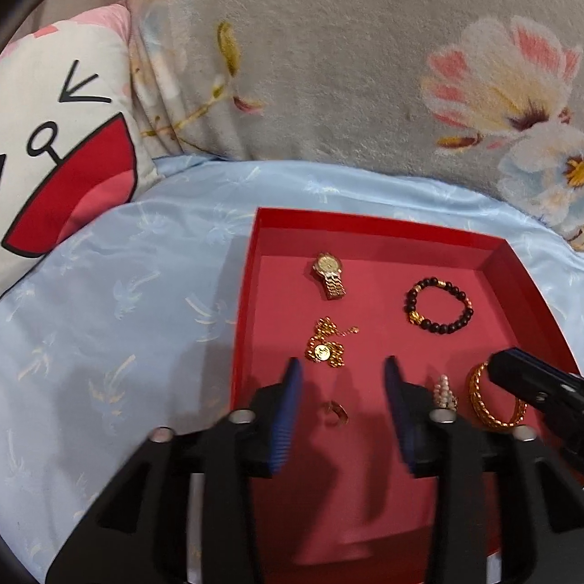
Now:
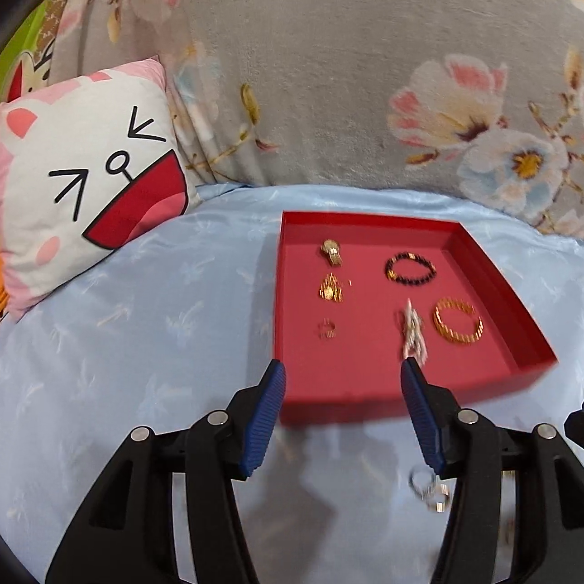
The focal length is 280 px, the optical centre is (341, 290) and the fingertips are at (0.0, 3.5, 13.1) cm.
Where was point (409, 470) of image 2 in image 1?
out of view
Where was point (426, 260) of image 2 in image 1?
[460, 289]
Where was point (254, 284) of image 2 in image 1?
[210, 325]
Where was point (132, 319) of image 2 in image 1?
[51, 375]
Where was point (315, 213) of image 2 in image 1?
[308, 212]
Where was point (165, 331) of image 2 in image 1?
[89, 403]
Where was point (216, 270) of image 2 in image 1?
[158, 295]
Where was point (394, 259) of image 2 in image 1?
[418, 287]
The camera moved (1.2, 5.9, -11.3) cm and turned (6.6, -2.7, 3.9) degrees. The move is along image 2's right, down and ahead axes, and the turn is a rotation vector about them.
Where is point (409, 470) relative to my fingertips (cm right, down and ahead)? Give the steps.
Match in image 1: out of view, so can't triangulate
Depth ~ 16.3 cm
Right of the camera ~ 4.8 cm
Down from the camera ~ 12.6 cm
Offset = (right, down, depth) - fingertips = (4.8, 12.6, 16.3) - (0.0, 3.5, 13.1) = (4.8, 9.1, 3.2) cm
Is that point where the fingertips would close? no
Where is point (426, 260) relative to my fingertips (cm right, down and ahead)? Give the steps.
Match in image 1: (460, 289)
Lens distortion: small
With the camera's turn undone = (460, 289) rotated by (-6.6, 2.7, -3.9) degrees = (477, 313)
Disparity in y = 313 - 260 = 53 px
Pixels from centre = 313 - 290 = 23 px
Depth = (focal length * move down - pixels from centre * move ahead) / disparity = (280 * 5.9 - 23 * (-11.3)) / 53 = (1652 - (-259.9)) / 53 = 1911.9 / 53 = 36.1 cm
Right of the camera ~ 11.4 cm
Down from the camera ~ -4.1 cm
Offset = (right, down, depth) - fingertips = (11.4, -4.1, 36.1) - (0.0, 3.5, 13.1) = (11.4, -7.6, 23.0) cm
Is that point where the fingertips would close? no
